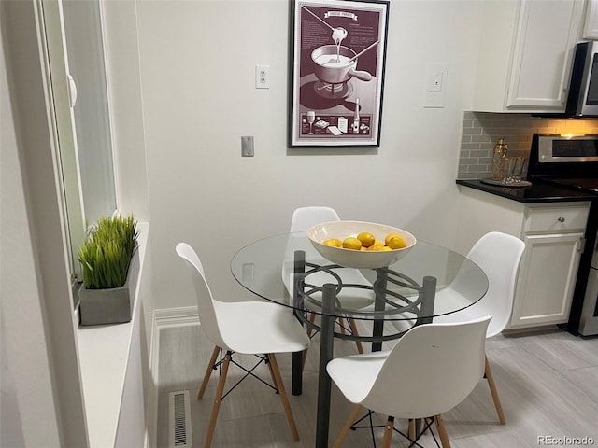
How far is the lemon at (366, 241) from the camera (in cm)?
185.4
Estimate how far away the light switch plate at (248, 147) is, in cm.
279.9
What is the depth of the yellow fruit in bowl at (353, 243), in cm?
178.2
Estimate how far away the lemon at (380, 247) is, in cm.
180.6
